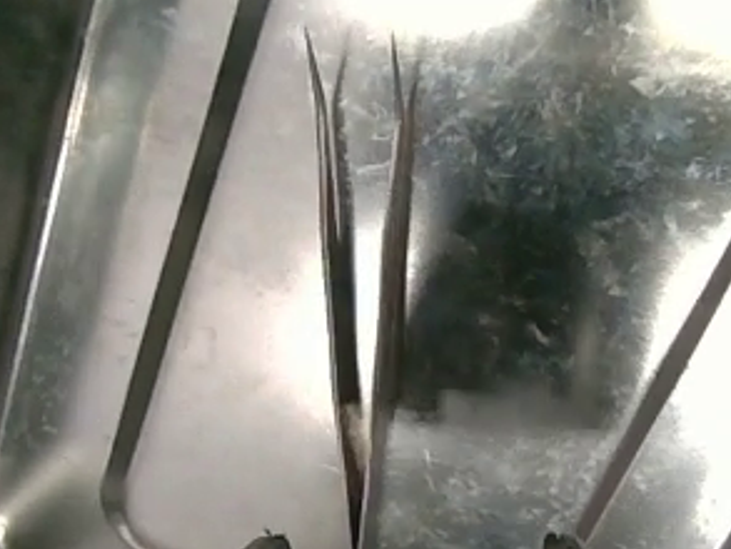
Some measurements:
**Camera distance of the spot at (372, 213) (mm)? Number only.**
175

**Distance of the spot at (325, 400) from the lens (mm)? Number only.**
188

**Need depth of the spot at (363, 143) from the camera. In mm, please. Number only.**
172

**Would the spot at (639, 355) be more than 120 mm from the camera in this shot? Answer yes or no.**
yes

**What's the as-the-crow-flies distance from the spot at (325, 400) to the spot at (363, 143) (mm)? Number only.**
50

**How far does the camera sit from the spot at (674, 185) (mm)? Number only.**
161

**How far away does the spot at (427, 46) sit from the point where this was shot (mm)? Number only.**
165

